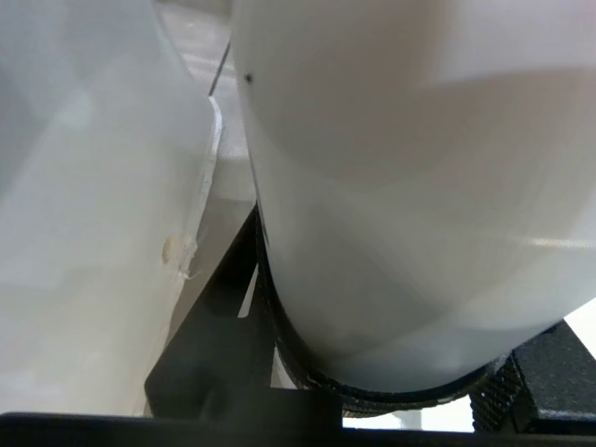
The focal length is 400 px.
Work out which of pixel x=233, y=347 and pixel x=58, y=387 is closer to the camera. Reply in plain English.

Out of pixel x=233, y=347 and pixel x=58, y=387, closest to the camera is pixel x=233, y=347.

Pixel x=201, y=375 vs pixel x=68, y=401, which is nearer the lens? Reply in plain English.

Of pixel x=201, y=375 and pixel x=68, y=401, the one in front from the camera's view is pixel x=201, y=375.

Range to pixel x=177, y=387, in centimeters? A rough figure will do. Reply in plain English.

Pixel x=177, y=387 sits 7 centimetres from the camera.

How much larger is the depth of pixel x=27, y=360 than that of pixel x=587, y=395, in centimeters? A rough figure will do. Reply in plain English.

Depth-wise, pixel x=27, y=360 exceeds pixel x=587, y=395 by 11 centimetres.

